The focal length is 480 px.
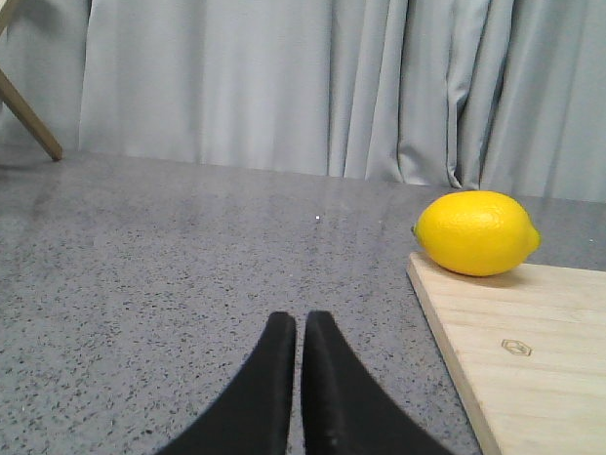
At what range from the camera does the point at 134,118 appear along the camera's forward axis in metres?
0.707

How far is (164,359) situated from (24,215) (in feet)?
0.924

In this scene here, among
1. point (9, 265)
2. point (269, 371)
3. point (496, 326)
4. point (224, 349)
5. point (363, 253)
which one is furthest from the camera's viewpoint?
point (363, 253)

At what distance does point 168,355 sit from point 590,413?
0.744 ft

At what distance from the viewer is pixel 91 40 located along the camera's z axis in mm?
666

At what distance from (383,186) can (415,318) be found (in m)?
0.374

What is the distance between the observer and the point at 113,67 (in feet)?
2.231

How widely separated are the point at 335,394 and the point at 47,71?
0.748 meters

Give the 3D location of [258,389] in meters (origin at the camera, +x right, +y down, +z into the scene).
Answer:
(-0.007, 0.026, 0.080)

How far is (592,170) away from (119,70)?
0.726 m

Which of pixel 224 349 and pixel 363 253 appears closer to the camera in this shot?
pixel 224 349

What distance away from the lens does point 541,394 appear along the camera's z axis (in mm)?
257

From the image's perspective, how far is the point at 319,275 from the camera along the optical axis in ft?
1.330

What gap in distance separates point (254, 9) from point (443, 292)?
0.498 metres

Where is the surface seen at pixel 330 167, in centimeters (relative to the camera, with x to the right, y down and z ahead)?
(4.2, -9.3, 74.4)

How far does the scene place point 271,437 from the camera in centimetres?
6.7

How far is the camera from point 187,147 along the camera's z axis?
72.7cm

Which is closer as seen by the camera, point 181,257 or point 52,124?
point 181,257

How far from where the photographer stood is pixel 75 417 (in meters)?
0.236

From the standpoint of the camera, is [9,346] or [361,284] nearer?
[9,346]

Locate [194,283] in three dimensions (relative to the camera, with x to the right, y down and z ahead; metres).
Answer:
(-0.083, 0.043, 0.371)

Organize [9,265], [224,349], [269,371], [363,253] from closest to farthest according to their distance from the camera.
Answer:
[269,371], [224,349], [9,265], [363,253]

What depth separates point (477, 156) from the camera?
0.718 m
